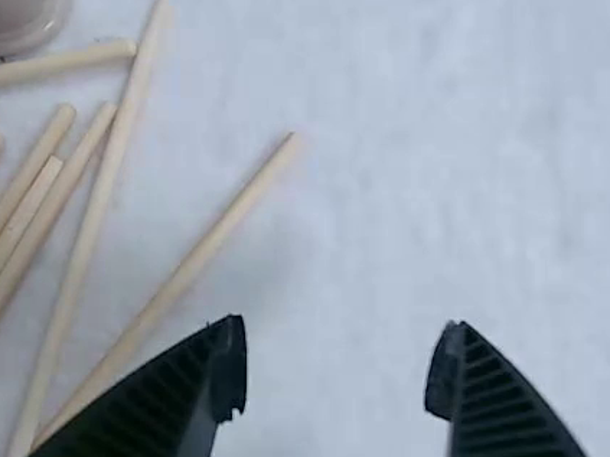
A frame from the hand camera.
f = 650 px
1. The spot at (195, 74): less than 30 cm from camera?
yep
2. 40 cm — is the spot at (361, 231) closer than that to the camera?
yep
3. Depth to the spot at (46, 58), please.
19.6 cm
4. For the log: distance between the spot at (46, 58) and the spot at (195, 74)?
4.5 cm
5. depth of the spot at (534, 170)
21.1 cm
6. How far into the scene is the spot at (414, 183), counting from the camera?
20.7 cm
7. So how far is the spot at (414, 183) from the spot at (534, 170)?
3.8 cm
